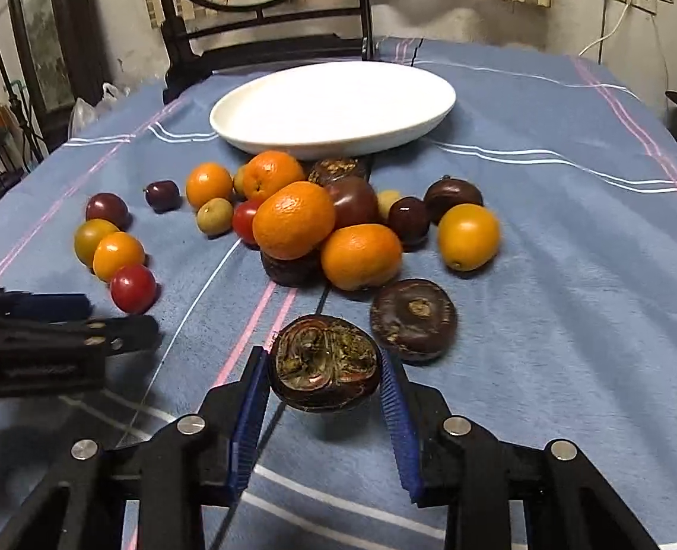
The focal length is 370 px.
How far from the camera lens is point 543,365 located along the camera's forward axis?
152 mm

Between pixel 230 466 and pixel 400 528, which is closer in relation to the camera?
pixel 230 466

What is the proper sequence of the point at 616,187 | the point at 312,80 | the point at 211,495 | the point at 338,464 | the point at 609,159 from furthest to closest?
the point at 312,80
the point at 609,159
the point at 616,187
the point at 338,464
the point at 211,495

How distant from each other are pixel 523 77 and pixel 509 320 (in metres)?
0.474

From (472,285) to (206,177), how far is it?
19.9cm

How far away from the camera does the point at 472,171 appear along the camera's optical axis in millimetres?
278

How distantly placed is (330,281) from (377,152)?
0.492ft

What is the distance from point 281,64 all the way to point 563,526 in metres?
0.692

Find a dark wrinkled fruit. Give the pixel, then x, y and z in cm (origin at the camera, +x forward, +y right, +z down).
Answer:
(324, 362), at (11.2, -0.4, 2.7)

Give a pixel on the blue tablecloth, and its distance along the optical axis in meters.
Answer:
(590, 229), 0.217 meters

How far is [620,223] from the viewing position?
0.698 feet

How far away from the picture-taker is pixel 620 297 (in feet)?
0.553

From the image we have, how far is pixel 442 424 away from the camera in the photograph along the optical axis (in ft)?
0.257

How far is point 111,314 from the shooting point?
0.207 m

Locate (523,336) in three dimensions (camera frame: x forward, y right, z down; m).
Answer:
(0.165, 0.093, 0.031)

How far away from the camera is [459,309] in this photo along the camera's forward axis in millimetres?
187

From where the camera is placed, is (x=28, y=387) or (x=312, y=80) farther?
(x=312, y=80)

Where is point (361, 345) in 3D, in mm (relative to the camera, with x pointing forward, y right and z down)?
(117, 8, 23)

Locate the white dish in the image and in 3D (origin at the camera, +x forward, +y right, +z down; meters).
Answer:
(333, 107), at (0.386, -0.005, -0.191)

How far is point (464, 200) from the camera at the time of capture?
21.2 centimetres
